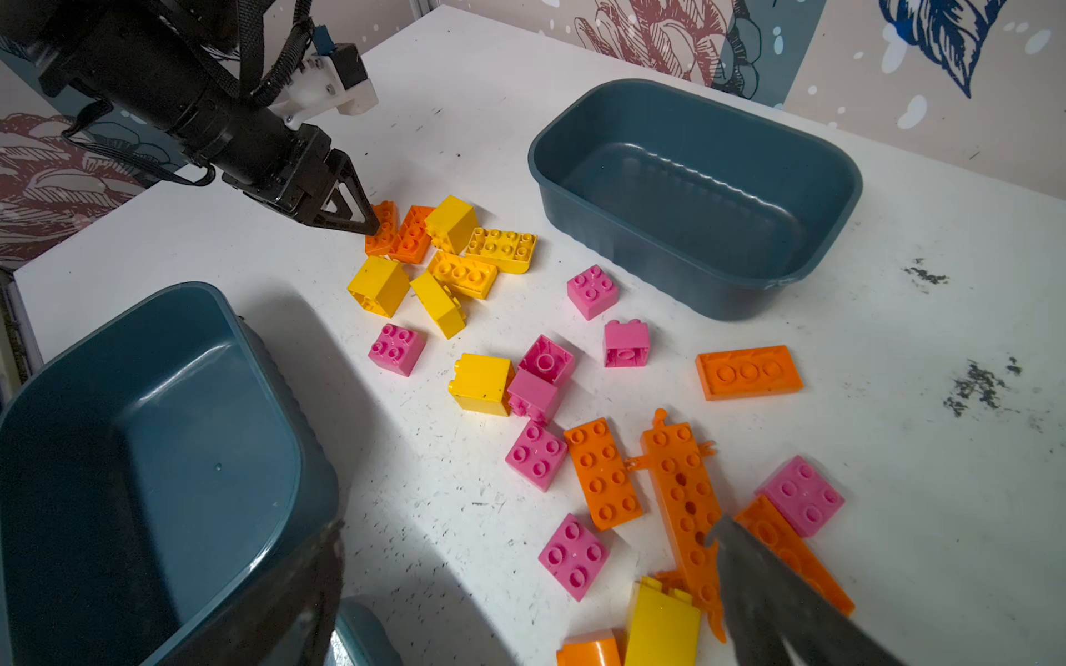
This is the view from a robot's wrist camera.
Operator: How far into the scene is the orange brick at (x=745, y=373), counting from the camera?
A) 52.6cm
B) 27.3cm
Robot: B)
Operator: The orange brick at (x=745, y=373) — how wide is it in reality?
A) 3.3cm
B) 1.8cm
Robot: A)
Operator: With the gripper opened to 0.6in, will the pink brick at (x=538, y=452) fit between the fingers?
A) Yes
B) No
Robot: B)
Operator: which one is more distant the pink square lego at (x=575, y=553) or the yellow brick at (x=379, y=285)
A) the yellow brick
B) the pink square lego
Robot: A)
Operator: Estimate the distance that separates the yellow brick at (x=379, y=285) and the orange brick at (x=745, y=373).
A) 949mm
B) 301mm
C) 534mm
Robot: B)
